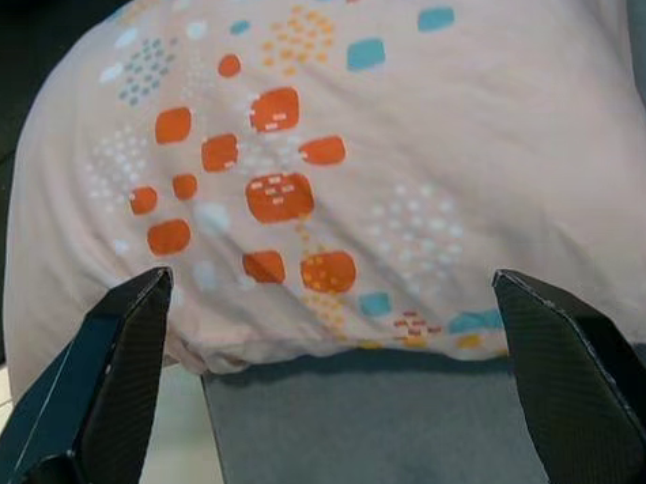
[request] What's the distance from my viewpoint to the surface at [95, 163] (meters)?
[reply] 0.430 m
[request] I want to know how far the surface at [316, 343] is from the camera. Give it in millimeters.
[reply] 388 mm
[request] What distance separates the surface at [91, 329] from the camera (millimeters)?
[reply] 86 mm
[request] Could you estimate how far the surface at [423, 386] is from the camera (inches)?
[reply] 17.0 in
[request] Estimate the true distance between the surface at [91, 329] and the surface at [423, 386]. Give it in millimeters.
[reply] 375 mm
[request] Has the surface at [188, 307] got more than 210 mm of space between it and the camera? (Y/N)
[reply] Y
